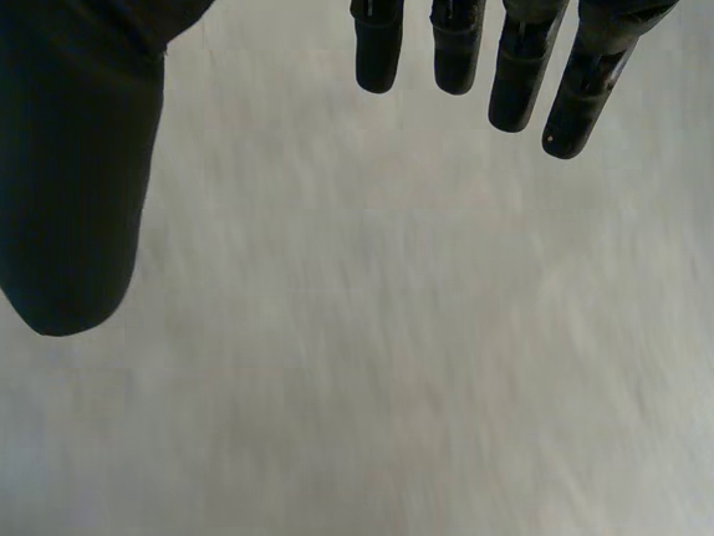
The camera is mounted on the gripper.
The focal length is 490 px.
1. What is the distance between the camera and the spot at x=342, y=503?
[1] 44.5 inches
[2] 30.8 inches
2
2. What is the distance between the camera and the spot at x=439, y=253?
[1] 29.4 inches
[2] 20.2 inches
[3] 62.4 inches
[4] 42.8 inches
1
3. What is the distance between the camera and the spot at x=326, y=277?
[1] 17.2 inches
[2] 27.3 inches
2
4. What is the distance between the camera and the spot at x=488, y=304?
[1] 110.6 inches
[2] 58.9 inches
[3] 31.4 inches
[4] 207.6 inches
3
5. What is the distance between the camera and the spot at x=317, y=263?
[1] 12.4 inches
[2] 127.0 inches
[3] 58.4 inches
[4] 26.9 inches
4
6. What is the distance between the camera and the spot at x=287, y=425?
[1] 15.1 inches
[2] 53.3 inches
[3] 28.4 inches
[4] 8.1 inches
3
